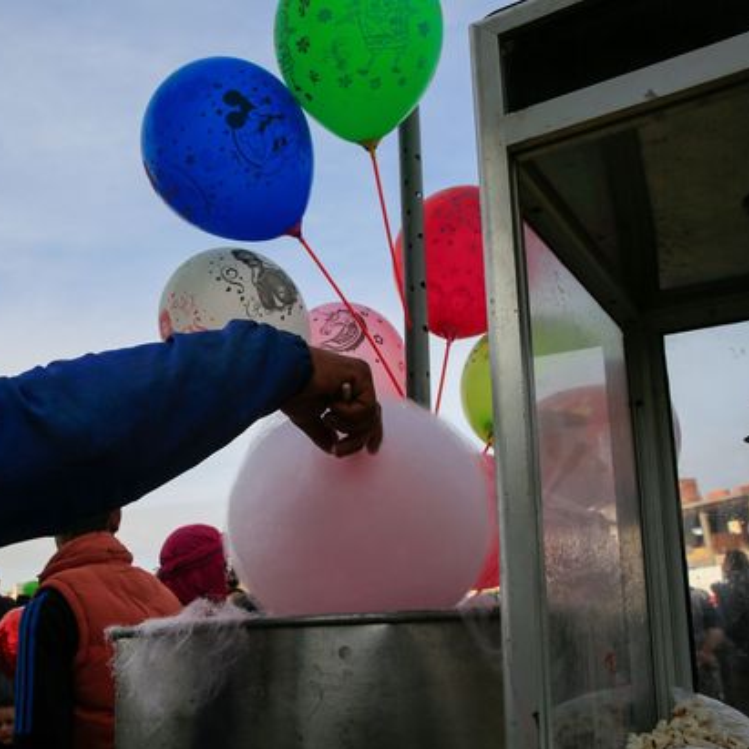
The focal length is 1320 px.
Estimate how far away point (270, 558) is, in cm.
134.9
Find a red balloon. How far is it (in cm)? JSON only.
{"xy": [452, 263], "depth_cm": 228.8}
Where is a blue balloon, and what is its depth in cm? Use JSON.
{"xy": [228, 150], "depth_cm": 206.2}
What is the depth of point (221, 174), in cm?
208.3
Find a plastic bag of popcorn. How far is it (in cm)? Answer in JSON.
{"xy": [704, 733], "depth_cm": 134.1}
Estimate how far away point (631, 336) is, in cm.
182.1
